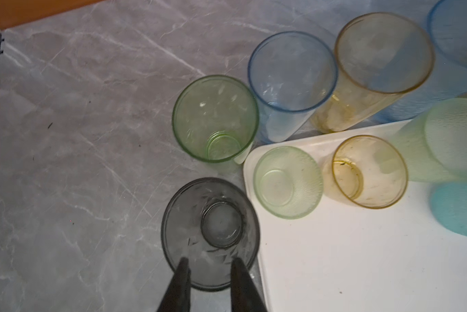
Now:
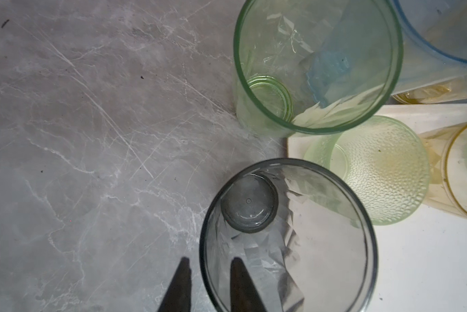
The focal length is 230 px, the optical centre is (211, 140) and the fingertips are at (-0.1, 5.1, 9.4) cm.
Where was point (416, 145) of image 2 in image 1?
[312, 161]
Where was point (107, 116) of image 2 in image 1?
[118, 176]
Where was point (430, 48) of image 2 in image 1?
[271, 108]
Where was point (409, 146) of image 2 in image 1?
[310, 163]
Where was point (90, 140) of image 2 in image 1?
[106, 196]
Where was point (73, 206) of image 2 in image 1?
[95, 247]
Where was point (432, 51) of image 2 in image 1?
[273, 109]
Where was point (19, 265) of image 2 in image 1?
[56, 300]
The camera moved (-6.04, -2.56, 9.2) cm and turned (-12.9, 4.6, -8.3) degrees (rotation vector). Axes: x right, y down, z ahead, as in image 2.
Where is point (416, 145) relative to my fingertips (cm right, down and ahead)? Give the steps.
In image 1: (312, 161)
Lens distortion: small
Corrected for the turn = (312, 161) rotated by (12.9, -4.6, 8.3) degrees = (290, 122)
Parallax in x = 290 - 416 = -126 px
Pixels from centre = 290 - 211 = 79 px
Depth = (focal length · move right - pixels from centre · move ahead) / parallax = (230 · (-6.04) - 79 · 9.2) / (-126) = (-1389.2 - 726.8) / (-126) = -2116 / (-126) = 16.8 cm
Right of the camera = (x - centre x) · depth / focal length = (416 - 211) · 16.8 / 230 = 15.0 cm
Down from the camera = (y - centre y) · depth / focal length = (145 - 140) · 16.8 / 230 = 0.4 cm
Offset = (right, down, depth) - fingertips = (15.0, 0.4, 16.8) - (-0.1, 5.1, 9.4) = (15.1, -4.7, 7.4) cm
Between the fingers? no
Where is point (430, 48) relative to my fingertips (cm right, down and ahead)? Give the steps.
In image 1: (271, 108)
Lens distortion: small
Corrected for the turn = (271, 108) rotated by (12.9, -4.6, 8.3) degrees = (262, 62)
Parallax in x = 262 - 430 = -168 px
Pixels from centre = 262 - 211 = 51 px
Depth = (focal length · move right - pixels from centre · move ahead) / parallax = (230 · (-6.04) - 51 · 9.2) / (-168) = (-1389.2 - 469.2) / (-168) = -1858.4 / (-168) = 11.1 cm
Right of the camera ≈ 10.6 cm
Down from the camera ≈ -4.2 cm
Offset = (right, down, depth) - fingertips = (10.6, -4.2, 11.1) - (-0.1, 5.1, 9.4) = (10.7, -9.3, 1.7) cm
Between the fingers? no
